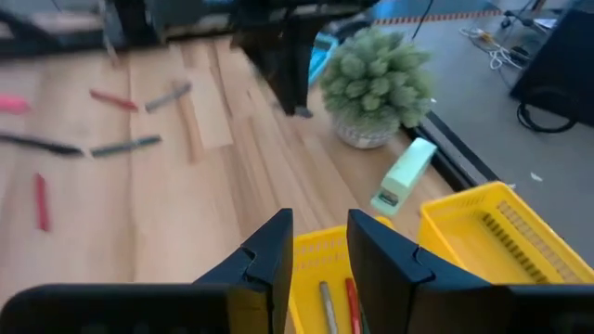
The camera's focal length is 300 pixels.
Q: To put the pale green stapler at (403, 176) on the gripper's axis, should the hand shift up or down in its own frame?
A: Down
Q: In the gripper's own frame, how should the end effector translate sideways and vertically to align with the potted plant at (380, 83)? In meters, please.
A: Right: 0.084 meters, up: 0.027 meters
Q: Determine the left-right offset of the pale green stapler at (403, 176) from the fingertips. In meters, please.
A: Right: 0.108 meters
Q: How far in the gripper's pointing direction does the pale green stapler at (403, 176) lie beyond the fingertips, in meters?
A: 0.214 meters
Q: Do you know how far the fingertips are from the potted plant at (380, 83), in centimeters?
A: 26.6 centimeters
